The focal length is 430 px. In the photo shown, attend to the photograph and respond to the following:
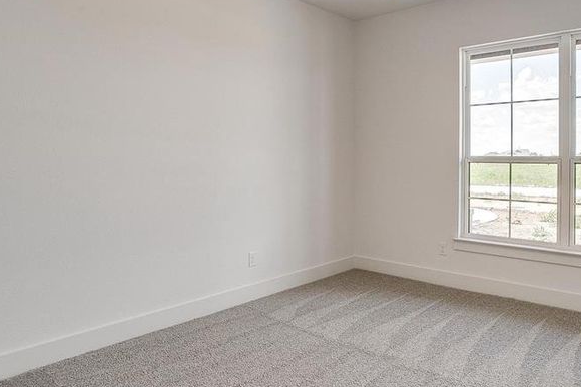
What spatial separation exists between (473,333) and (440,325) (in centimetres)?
24

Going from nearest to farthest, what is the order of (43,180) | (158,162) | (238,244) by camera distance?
1. (43,180)
2. (158,162)
3. (238,244)

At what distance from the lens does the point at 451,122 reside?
12.9 feet

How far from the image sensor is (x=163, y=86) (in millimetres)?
3122

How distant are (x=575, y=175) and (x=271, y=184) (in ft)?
8.35

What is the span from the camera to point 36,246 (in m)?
2.66

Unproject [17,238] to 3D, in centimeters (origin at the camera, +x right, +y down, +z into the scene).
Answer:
(-153, 24, 259)

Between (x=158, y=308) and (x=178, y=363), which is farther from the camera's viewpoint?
(x=158, y=308)

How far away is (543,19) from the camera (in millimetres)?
3276

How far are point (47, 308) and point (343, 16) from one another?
369 cm

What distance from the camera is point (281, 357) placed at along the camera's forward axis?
2.74 metres

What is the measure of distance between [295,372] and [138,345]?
1.08 metres

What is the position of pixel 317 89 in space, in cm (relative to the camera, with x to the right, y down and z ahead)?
(28, -106, 429)

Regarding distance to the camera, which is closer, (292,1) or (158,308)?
(158,308)

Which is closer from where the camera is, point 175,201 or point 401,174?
point 175,201

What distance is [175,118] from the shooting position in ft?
10.5

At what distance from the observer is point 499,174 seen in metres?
3.75

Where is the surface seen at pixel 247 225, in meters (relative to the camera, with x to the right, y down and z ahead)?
(-0.35, 0.26, 3.76)

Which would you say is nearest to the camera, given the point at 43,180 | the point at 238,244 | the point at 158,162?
the point at 43,180

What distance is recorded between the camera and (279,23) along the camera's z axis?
3.87 meters

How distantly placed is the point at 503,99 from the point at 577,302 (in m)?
1.77

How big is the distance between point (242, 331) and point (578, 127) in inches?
119

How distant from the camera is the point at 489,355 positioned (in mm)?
2658
